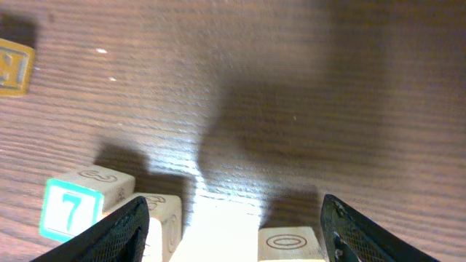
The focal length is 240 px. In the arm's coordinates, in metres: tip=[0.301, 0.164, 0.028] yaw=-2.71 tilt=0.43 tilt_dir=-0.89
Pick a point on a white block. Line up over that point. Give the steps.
White block: at (288, 244)
Going straight down, the gripper lands at: (238, 191)
Offset right in the image ≈ 0.026 m
Offset up in the image ≈ -0.022 m
Image right, in the arm's axes = (cos(yaw), sin(yaw)) = (cos(-2.71), sin(-2.71)) = (-0.908, -0.418)
Image up, in the arm's axes = (-sin(yaw), cos(yaw)) = (0.418, -0.908)
Move = offset right · image right + offset up · image up = 0.026 · (-0.908, -0.418) + (-0.022) · (0.418, -0.908) = (-0.033, 0.009) m
Target = tip + move = (0.301, 0.164) + (-0.033, 0.009) = (0.268, 0.173) m
Length of the move = √((-0.033)² + 0.009²) = 0.034 m
Lined up to begin with (within 0.02 m)? 0.034 ≥ 0.02, so no
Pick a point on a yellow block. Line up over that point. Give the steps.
Yellow block: at (17, 54)
Going straight down, the gripper lands at: (238, 191)
Offset right in the image ≈ -0.126 m
Offset up in the image ≈ 0.077 m
Image right, in the arm's axes = (cos(yaw), sin(yaw)) = (cos(-2.71), sin(-2.71)) = (-0.908, -0.418)
Image up, in the arm's axes = (-sin(yaw), cos(yaw)) = (0.418, -0.908)
Move = offset right · image right + offset up · image up = -0.126 · (-0.908, -0.418) + 0.077 · (0.418, -0.908) = (0.147, -0.017) m
Target = tip + move = (0.301, 0.164) + (0.147, -0.017) = (0.448, 0.147) m
Length of the move = √(0.147² + (-0.017)²) = 0.148 m
Lined up to begin with (within 0.02 m)? 0.148 ≥ 0.02, so no
